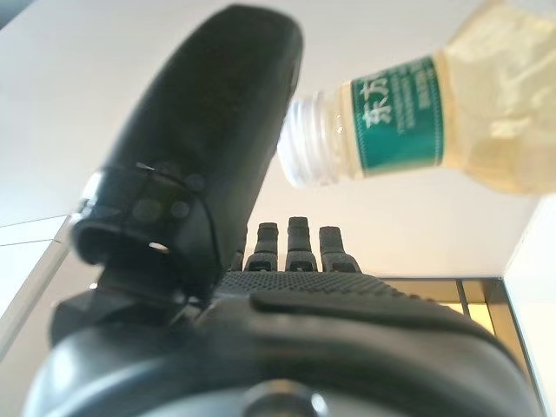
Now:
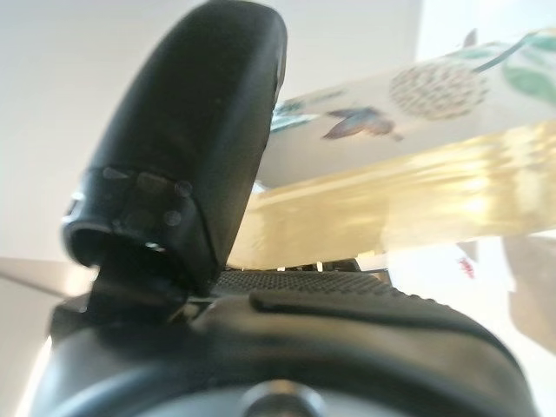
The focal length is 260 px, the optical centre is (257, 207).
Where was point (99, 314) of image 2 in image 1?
on the gripper
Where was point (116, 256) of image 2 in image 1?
on the gripper
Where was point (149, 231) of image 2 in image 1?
on the gripper
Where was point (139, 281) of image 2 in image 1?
on the gripper
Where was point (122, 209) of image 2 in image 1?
on the gripper
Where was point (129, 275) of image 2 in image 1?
on the gripper
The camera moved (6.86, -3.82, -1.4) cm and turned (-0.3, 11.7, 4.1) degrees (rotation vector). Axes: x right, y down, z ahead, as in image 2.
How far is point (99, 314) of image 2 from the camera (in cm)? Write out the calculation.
Match in image 1: it moves with the camera, so can't triangulate
Depth by eye ≈ 5.5 cm
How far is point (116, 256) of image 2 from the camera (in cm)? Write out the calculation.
Match in image 1: it moves with the camera, so can't triangulate
Depth by eye ≈ 5.5 cm
